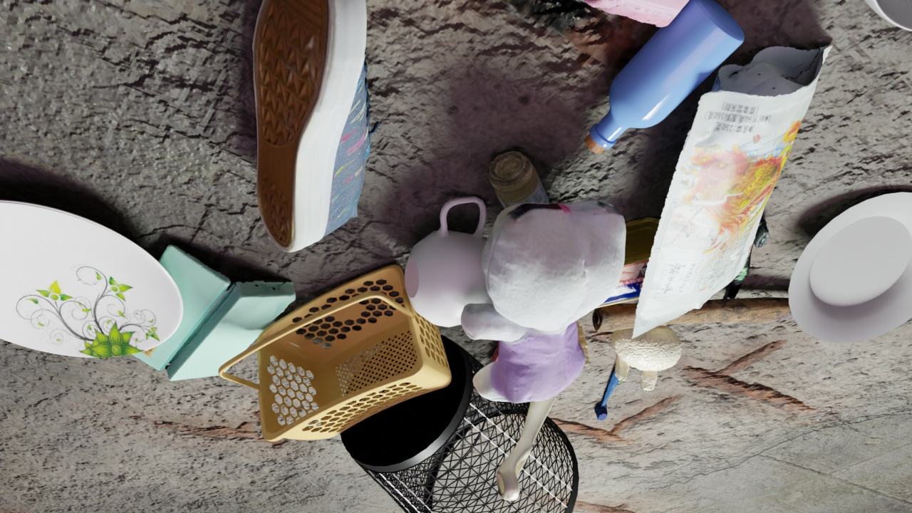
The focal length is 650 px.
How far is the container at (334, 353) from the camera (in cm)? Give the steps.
Edges: (259, 413), (440, 332)
Actual size across the line of sight ≈ 19.6 cm
Size in pixels = √((440 − 259)² + (413 − 332)²) = 198 px
Depth = focal length × actual size / size in pixels = 650 × 19.6 / 198 = 64.3 cm
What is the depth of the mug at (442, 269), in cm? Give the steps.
Edges: (449, 200), (455, 326)
Actual size across the line of sight ≈ 11.6 cm
Size in pixels = √((455 − 449)² + (326 − 200)²) = 126 px
Depth = focal length × actual size / size in pixels = 650 × 11.6 / 126 = 59.8 cm
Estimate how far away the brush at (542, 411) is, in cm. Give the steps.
Edges: (583, 335), (501, 496)
Actual size across the line of sight ≈ 18.0 cm
Size in pixels = √((583 − 501)² + (496 − 335)²) = 181 px
Depth = focal length × actual size / size in pixels = 650 × 18.0 / 181 = 64.6 cm
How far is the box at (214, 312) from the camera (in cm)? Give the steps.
Edges: (159, 259), (293, 302)
Actual size across the line of sight ≈ 14.6 cm
Size in pixels = √((293 − 159)² + (302 − 259)²) = 141 px
Depth = focal length × actual size / size in pixels = 650 × 14.6 / 141 = 67.3 cm
